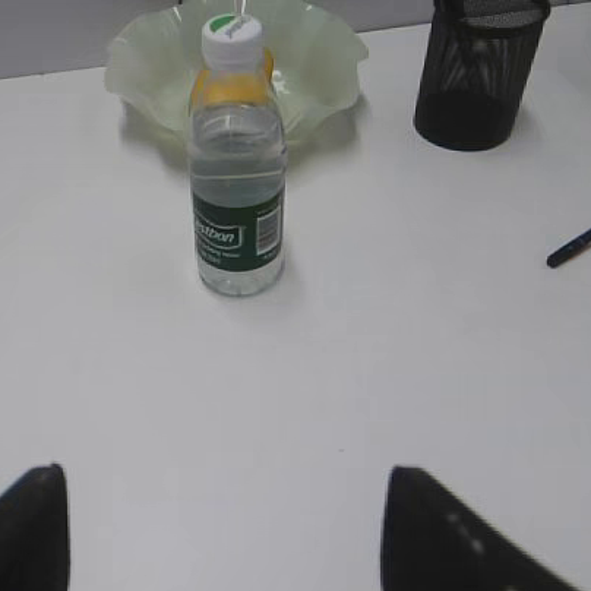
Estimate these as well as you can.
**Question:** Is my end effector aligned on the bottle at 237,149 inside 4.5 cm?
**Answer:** yep

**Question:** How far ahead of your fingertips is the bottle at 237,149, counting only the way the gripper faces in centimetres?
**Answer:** 31

